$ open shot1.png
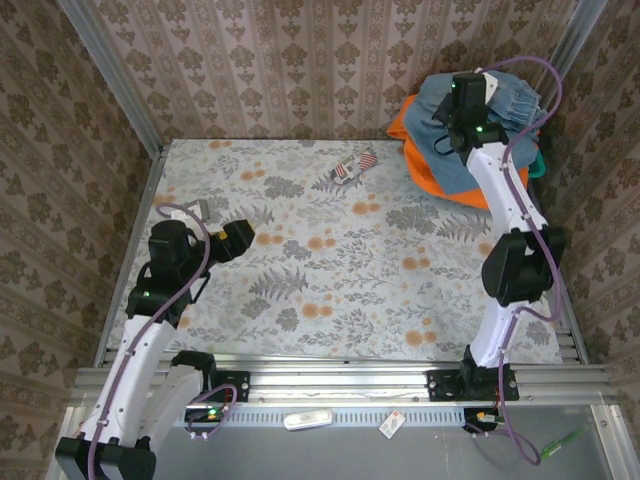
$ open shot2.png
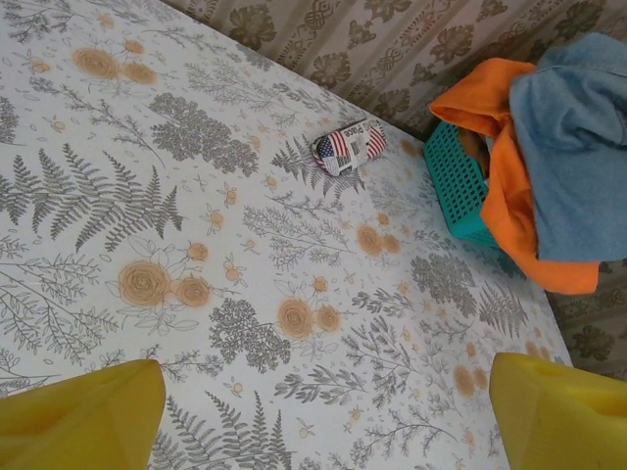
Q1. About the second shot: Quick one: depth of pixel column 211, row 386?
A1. 30.6 cm.

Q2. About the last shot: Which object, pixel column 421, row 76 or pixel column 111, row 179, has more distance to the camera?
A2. Pixel column 421, row 76.

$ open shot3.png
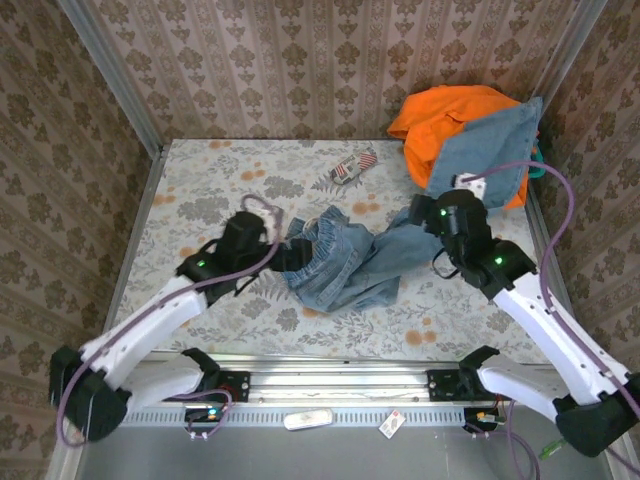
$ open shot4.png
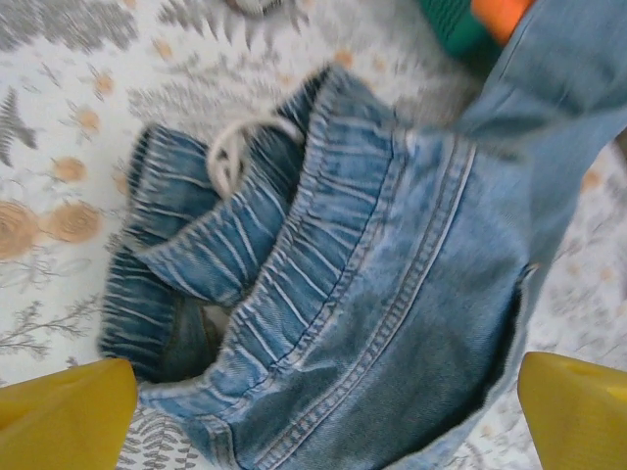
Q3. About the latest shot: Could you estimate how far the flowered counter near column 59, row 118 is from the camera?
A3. 27.1 cm.

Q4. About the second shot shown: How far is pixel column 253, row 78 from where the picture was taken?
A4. 51.9 cm.

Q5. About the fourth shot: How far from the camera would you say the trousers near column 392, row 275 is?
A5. 20.9 cm.

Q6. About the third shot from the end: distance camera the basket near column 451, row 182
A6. 63.7 cm.

